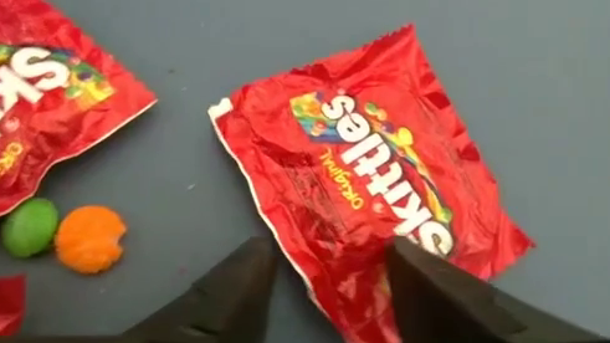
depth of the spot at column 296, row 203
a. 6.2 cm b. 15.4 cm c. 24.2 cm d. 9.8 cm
d.

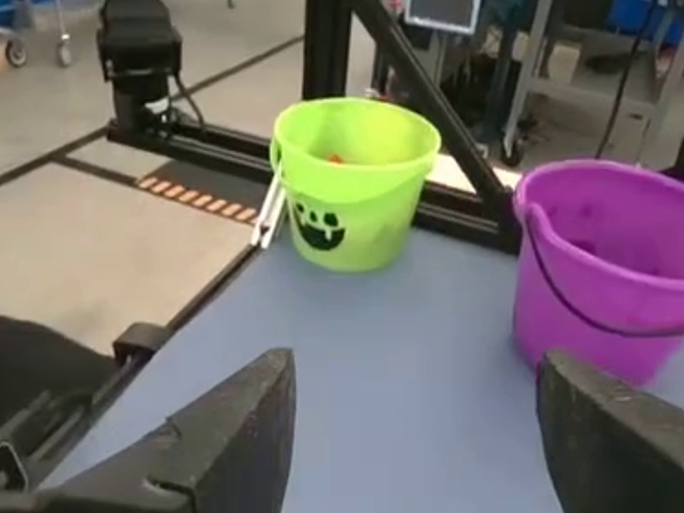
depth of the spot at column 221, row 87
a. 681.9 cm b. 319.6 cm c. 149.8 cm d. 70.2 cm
b.

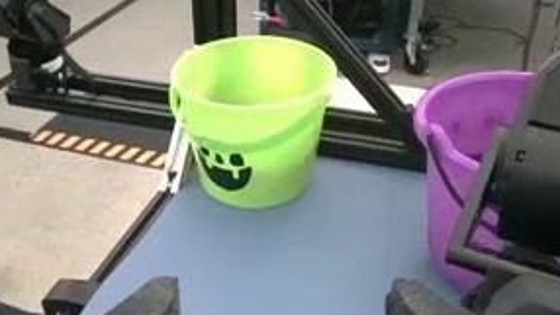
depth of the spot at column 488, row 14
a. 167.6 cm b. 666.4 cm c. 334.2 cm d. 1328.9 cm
c.

